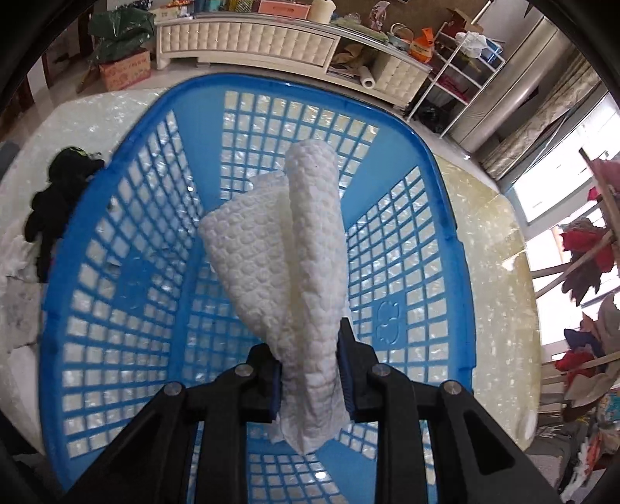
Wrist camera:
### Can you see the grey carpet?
no

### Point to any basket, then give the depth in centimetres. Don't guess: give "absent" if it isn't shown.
<445, 240>, 11 cm

